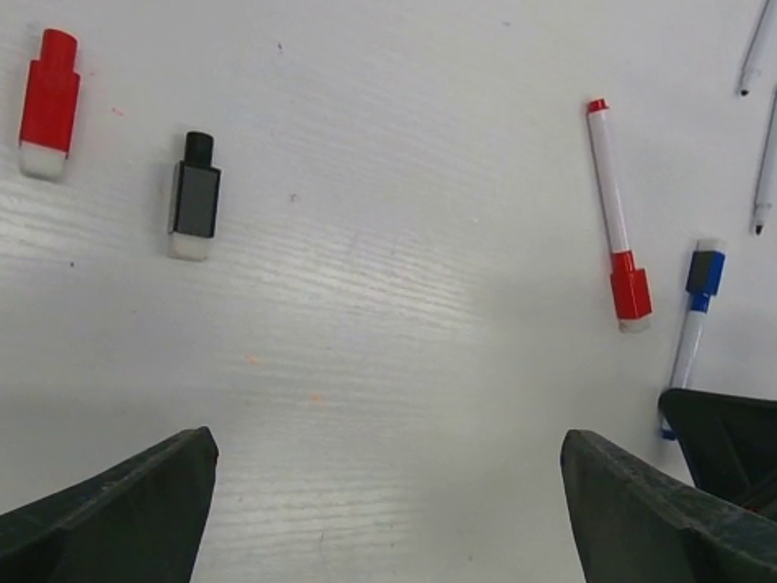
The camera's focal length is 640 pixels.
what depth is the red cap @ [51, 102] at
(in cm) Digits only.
18.2

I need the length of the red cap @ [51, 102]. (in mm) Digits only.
33

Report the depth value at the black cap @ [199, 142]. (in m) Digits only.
0.204

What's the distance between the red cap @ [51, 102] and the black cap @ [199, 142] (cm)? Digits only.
4.2

